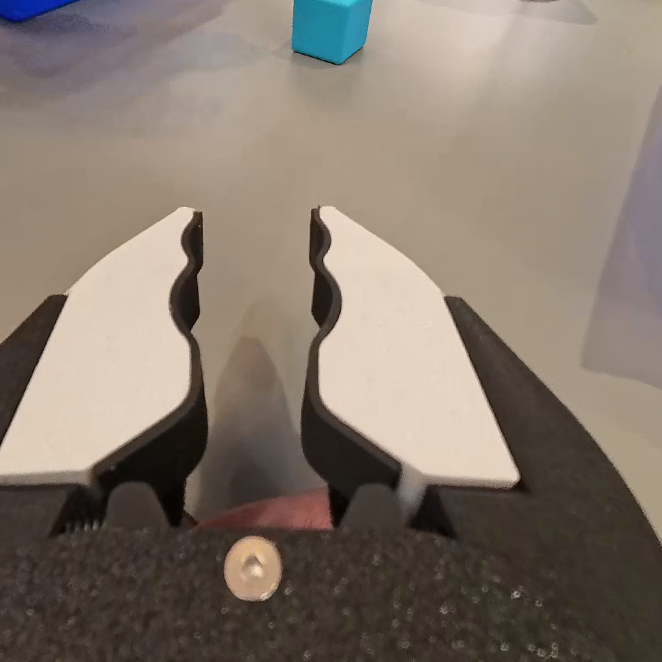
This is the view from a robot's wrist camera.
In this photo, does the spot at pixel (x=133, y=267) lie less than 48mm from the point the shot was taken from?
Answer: No
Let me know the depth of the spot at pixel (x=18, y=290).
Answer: Around 173mm
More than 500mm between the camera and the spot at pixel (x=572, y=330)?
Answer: No
